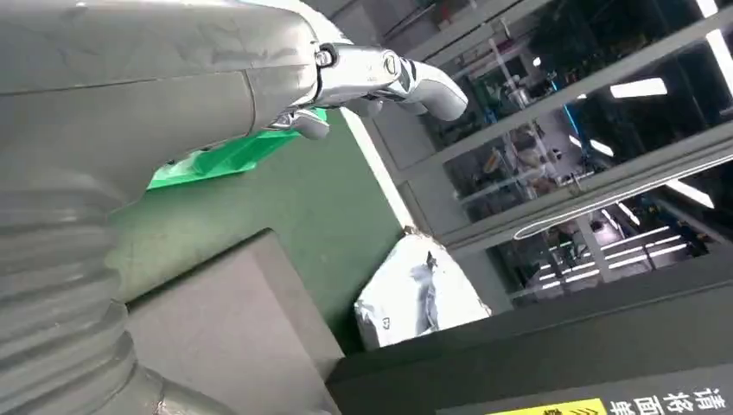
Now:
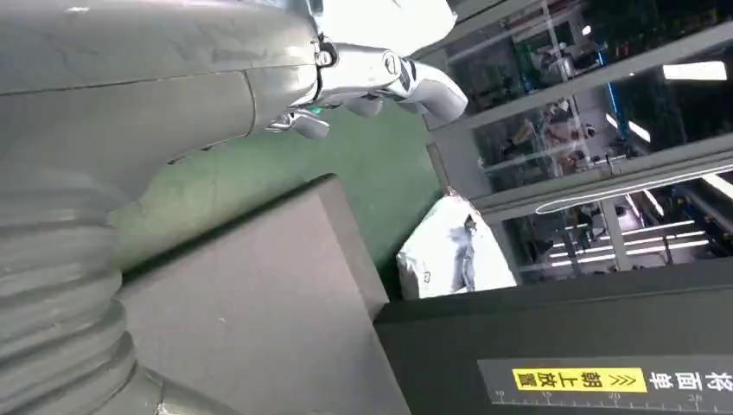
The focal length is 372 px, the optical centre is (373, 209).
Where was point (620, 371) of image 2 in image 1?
[580, 404]
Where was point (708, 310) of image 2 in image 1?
[649, 327]
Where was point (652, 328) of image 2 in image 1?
[600, 353]
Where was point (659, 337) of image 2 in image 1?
[610, 362]
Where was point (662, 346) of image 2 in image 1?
[615, 371]
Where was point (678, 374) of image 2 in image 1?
[637, 400]
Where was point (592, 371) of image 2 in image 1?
[553, 408]
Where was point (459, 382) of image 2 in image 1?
out of view
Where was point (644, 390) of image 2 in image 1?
out of view
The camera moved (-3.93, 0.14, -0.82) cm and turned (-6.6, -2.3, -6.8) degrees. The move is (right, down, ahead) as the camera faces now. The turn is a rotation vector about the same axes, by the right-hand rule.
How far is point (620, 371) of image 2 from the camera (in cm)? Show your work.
Match in image 1: (580, 404)
Lens distortion: small
Corrected for the turn = (580, 404) rotated by (6.6, 2.3, 6.8) degrees = (566, 378)
Disparity in x = 566 - 620 = -54 px
Pixels from centre = 566 - 373 = 193 px
Depth = (focal length * move right - pixels from centre * move ahead) / disparity = (372 * (-3.93) - 193 * (-0.82)) / (-54) = (-1461.96 - (-158.26)) / (-54) = -1303.7 / (-54) = 24.1 cm
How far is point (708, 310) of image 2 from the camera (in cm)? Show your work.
Match in image 1: (649, 327)
Lens distortion: small
Corrected for the turn = (649, 327) rotated by (6.6, 2.3, 6.8) degrees = (649, 316)
Disparity in x = 649 - 708 = -59 px
Pixels from centre = 649 - 373 = 276 px
Depth = (focal length * move right - pixels from centre * move ahead) / disparity = (372 * (-3.93) - 276 * (-0.82)) / (-59) = (-1461.96 - (-226.32)) / (-59) = -1235.64 / (-59) = 20.9 cm
